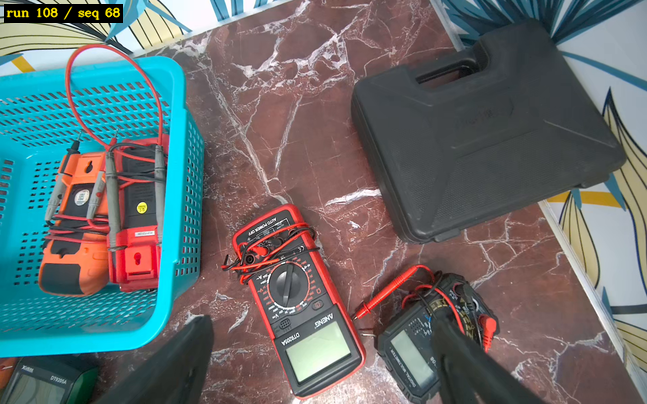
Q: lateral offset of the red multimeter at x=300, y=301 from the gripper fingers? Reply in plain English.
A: 2.0 cm to the left.
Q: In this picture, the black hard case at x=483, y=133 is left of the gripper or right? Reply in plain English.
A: I'm going with right.
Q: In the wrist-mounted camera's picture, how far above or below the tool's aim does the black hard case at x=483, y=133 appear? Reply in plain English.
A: Estimate: 3.9 cm up.
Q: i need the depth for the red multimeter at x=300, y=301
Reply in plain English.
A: Somewhere near 25.2 cm.
